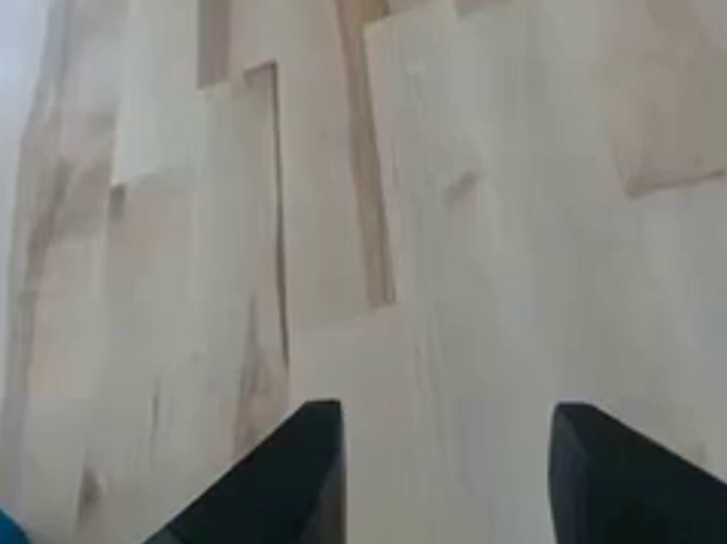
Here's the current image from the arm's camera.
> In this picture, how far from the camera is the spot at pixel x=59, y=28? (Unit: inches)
21.7
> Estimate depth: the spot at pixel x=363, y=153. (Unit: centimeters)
40.4
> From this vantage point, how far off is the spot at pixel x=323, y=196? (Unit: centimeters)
39.9
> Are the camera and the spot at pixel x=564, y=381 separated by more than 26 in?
No.
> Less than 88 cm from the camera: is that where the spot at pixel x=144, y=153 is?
Yes.
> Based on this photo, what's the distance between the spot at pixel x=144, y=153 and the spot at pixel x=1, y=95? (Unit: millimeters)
129
